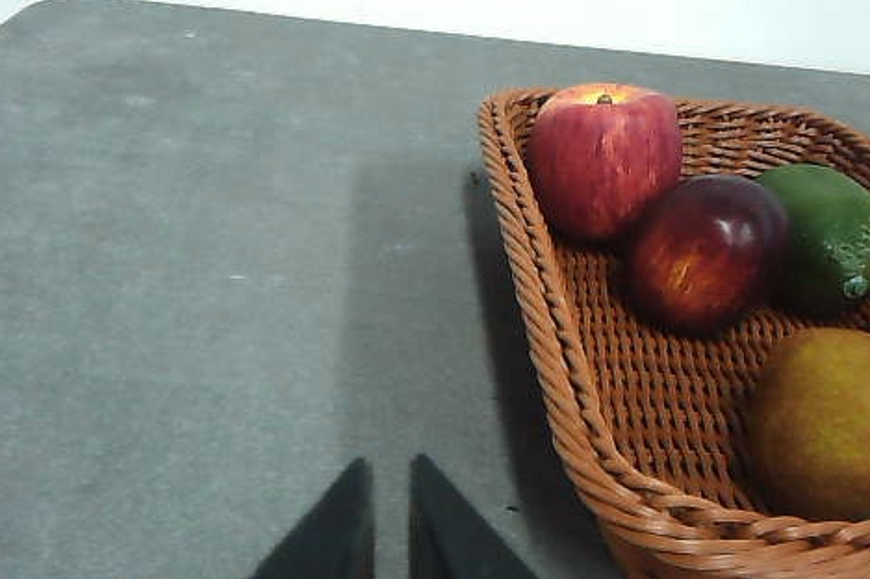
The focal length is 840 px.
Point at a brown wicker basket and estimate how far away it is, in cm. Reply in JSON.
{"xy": [644, 403], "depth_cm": 30.9}
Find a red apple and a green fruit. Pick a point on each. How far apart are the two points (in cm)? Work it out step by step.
Red apple: at (607, 140), depth ~ 36.4 cm
Green fruit: at (843, 231), depth ~ 34.1 cm
Gap in the image plane ~ 9.8 cm
Depth gap = 36.4 - 34.1 = 2.3 cm
Total distance = sqrt(gap in the image plane**2 + depth gap**2) = sqrt(9.8**2 + 2.3**2) = 10.1 cm
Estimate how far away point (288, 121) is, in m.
0.52
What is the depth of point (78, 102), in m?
0.51
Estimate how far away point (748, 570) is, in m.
0.19
